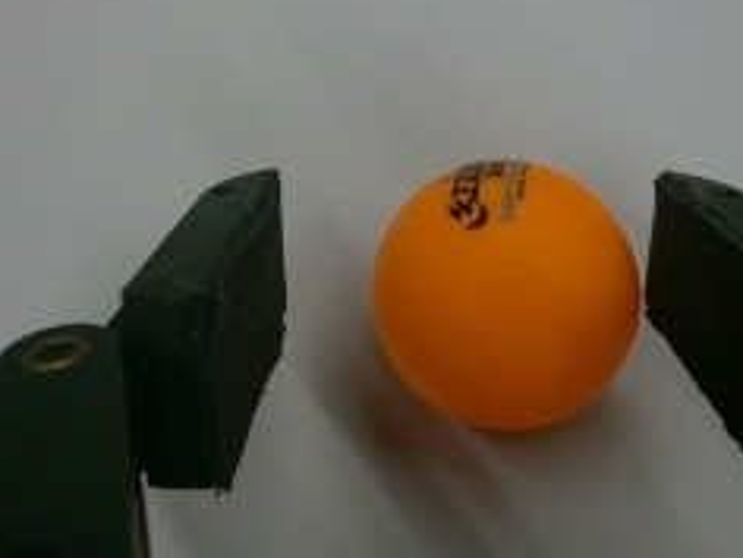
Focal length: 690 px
distance from camera to the orange ball at (508, 269) (cm)? Just the number.
Answer: 8.8
Does the orange ball at (508, 269) measure less than 7.9 centimeters from side to side?
Answer: Yes.
